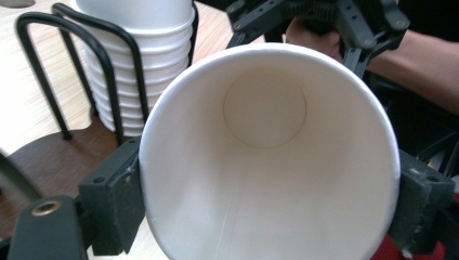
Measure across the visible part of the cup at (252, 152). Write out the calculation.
True span ~ 7.5 cm
Endpoints: (140, 152), (397, 152)
Apparent span = 397 - 140 = 257 px
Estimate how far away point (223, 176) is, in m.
0.12
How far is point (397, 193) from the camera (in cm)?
6.6
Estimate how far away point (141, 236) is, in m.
0.19
